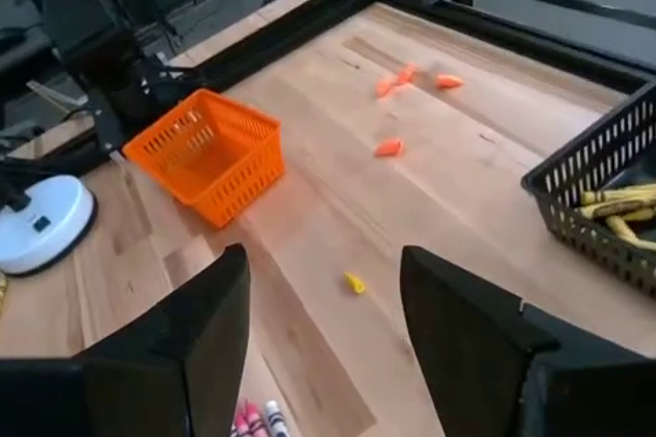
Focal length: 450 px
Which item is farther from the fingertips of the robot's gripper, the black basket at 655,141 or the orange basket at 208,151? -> orange basket
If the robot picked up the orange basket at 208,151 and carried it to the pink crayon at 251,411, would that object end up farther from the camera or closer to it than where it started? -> closer
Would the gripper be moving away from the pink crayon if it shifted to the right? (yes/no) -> Yes
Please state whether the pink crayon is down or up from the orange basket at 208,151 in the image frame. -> down
